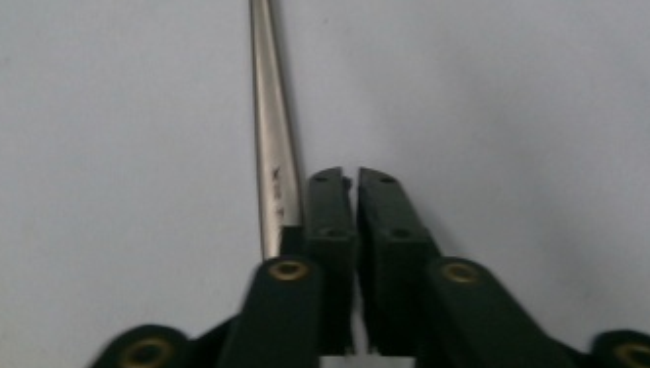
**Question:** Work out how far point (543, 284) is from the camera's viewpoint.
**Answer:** ~0.108 m

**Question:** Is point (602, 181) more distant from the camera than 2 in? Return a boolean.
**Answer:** True

